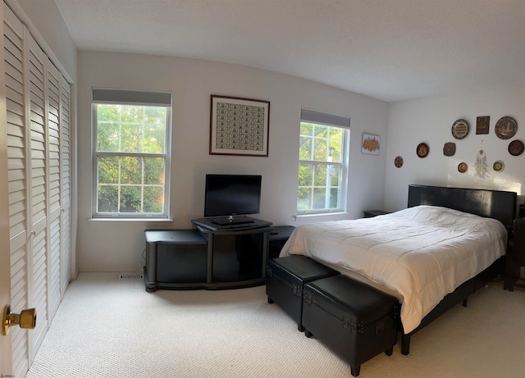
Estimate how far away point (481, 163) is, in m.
3.914
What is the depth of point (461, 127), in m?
4.105
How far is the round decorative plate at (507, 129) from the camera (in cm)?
370.1
